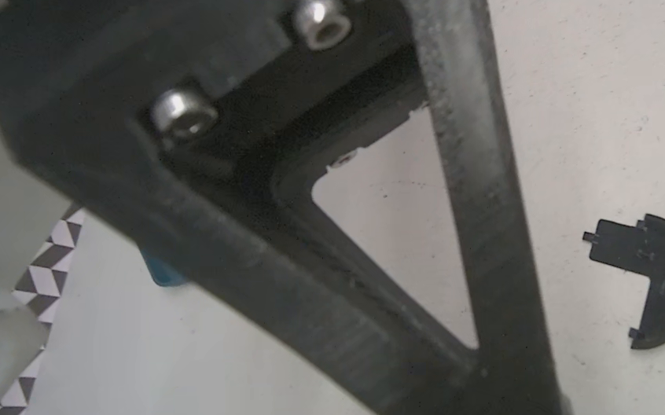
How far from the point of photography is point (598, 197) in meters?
0.232

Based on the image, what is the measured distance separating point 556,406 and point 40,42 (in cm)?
8.0

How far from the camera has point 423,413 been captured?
7.7 centimetres

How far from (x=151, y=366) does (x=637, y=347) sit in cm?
35.7

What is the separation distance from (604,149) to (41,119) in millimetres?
234

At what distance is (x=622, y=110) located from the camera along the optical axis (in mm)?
231

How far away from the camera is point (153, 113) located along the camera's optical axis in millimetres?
69

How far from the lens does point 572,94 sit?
25.2 centimetres

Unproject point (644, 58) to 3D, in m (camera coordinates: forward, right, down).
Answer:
(0.228, 0.153, -0.067)

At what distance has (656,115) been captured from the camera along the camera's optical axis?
8.64 inches

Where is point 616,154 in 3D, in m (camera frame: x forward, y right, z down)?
(0.230, 0.136, -0.022)

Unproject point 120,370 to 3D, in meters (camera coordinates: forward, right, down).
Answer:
(0.484, -0.157, 0.115)

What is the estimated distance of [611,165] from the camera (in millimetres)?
231

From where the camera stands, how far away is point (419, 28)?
0.204 ft

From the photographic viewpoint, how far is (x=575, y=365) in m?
0.225
